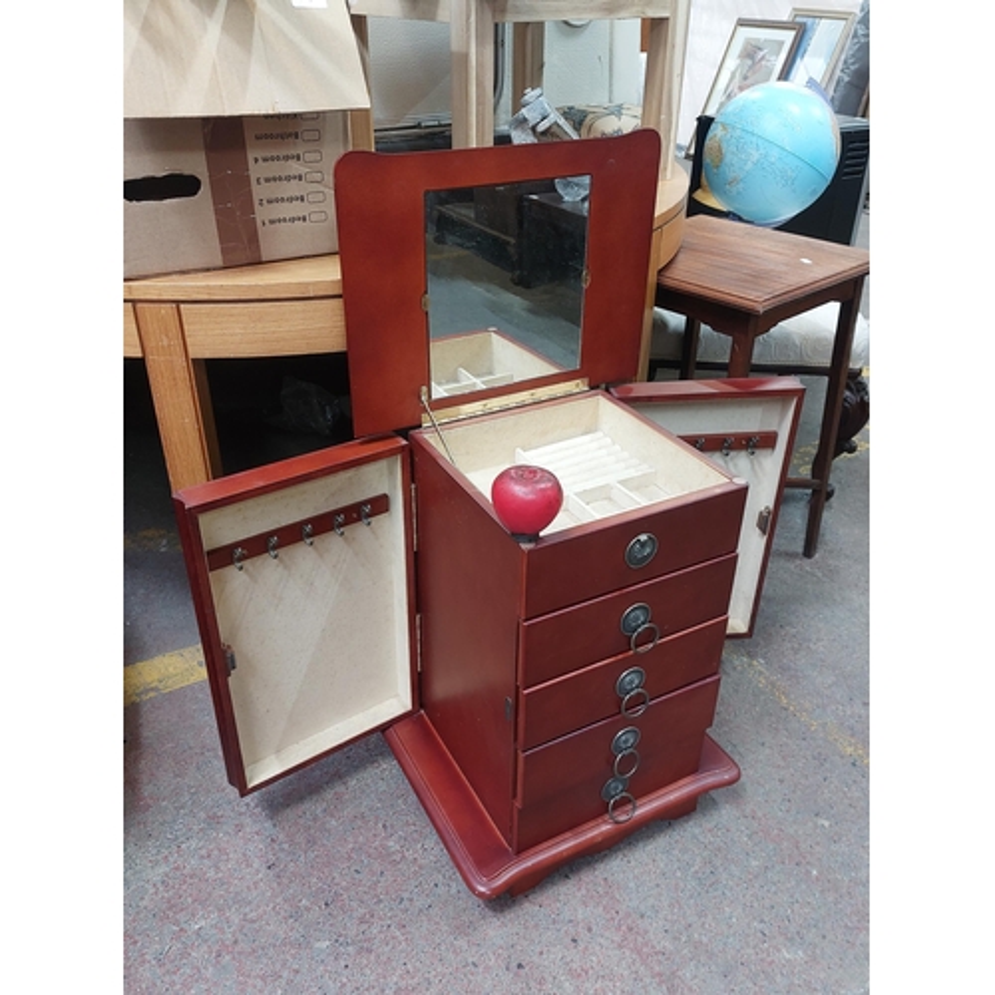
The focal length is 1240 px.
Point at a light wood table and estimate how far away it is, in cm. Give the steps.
Location: (271, 329)
Opposite edges: (128, 357), (681, 217)
Span in the image = √((681 − 128)² + (357 − 217)²) = 570 px
True span ≈ 69.5 cm
Depth = focal length × true span ÷ span in the image = 1240 × 69.5 ÷ 570 = 151.2 cm
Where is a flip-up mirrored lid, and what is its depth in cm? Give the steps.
Location: (490, 273)
Opposite edges: (347, 337), (653, 201)
Span in the image = √((653 − 347)² + (337 − 201)²) = 335 px
True span ≈ 39.1 cm
Depth = focal length × true span ÷ span in the image = 1240 × 39.1 ÷ 335 = 144.7 cm
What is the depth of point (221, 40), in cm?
134.0
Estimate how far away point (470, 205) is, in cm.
139.2
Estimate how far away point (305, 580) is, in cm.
150.1
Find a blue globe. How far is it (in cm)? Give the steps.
Location: (771, 152)
Opposite edges: (727, 209), (816, 94)
Span in the image = √((816 − 727)² + (209 − 94)²) = 145 px
True span ≈ 23.7 cm
Depth = focal length × true span ÷ span in the image = 1240 × 23.7 ÷ 145 = 202.7 cm
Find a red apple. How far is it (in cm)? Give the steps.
Location: (526, 500)
Opposite edges: (524, 464), (530, 540)
Span in the image = √((530 − 524)² + (540 − 464)²) = 76 px
True span ≈ 7.5 cm
Depth = focal length × true span ÷ span in the image = 1240 × 7.5 ÷ 76 = 122.4 cm
